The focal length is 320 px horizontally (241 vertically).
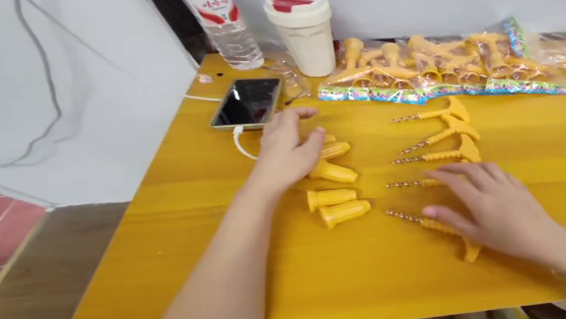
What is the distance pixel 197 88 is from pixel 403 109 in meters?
0.344

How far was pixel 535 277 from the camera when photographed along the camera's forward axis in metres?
0.254

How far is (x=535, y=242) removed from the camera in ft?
0.710

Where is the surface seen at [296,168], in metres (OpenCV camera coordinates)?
(0.014, 0.013, 0.359)

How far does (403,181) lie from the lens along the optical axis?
37.9 cm

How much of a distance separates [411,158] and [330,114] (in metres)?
0.165

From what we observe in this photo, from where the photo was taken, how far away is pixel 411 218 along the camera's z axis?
13.32 inches

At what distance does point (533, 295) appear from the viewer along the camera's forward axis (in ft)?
0.819

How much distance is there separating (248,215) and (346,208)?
0.326 feet

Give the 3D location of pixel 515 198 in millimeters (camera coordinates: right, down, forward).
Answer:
(208, 50, 248)

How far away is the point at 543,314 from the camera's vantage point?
2.236 ft

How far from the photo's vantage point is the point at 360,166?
0.416 metres

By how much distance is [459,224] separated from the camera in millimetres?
268

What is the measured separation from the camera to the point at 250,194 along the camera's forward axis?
348 millimetres

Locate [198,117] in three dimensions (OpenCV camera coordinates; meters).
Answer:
(-0.113, -0.081, 0.564)
